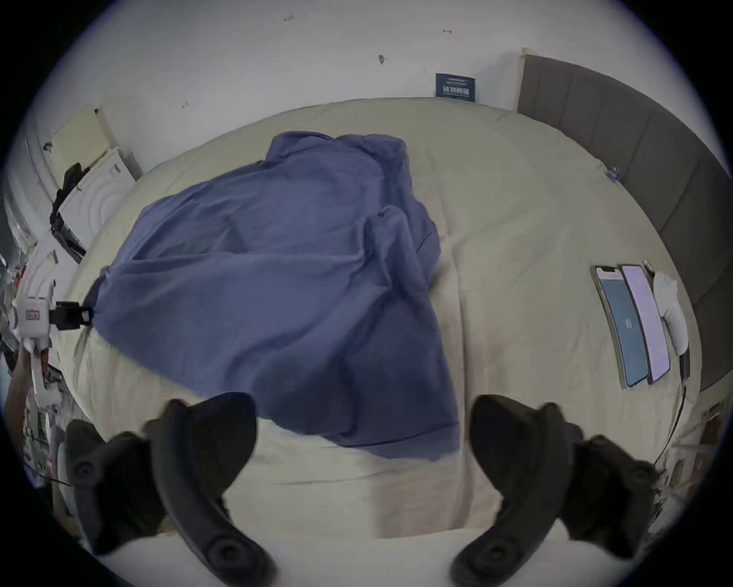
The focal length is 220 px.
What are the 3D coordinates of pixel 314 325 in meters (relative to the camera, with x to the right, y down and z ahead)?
(-0.037, 0.022, 0.150)

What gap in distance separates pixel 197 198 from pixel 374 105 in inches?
23.01

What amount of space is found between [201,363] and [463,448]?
0.677 feet

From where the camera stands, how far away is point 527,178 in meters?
0.23

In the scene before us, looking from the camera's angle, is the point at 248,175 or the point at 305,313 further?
the point at 248,175

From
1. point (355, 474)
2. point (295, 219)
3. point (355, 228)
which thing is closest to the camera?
point (355, 474)

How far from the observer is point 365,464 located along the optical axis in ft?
0.35

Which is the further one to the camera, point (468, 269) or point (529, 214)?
point (529, 214)

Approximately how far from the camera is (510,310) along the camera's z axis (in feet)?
0.49

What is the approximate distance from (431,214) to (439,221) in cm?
1.3

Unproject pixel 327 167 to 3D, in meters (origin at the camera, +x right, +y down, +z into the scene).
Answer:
(-0.049, -0.157, 0.238)

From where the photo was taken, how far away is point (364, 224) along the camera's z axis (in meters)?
0.19

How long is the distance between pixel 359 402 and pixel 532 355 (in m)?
0.13

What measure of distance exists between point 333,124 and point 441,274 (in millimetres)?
475

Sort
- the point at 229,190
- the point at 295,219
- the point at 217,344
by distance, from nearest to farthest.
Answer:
the point at 217,344
the point at 295,219
the point at 229,190

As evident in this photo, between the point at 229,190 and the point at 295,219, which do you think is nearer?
the point at 295,219

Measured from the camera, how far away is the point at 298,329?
149mm

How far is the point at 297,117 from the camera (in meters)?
0.54

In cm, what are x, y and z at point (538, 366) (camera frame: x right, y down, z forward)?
(12.9, 5.4, 12.4)

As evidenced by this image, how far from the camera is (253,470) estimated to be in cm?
10.5

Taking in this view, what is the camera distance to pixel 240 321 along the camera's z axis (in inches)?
6.06

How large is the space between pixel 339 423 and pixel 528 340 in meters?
0.15

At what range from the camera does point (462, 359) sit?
0.14 meters
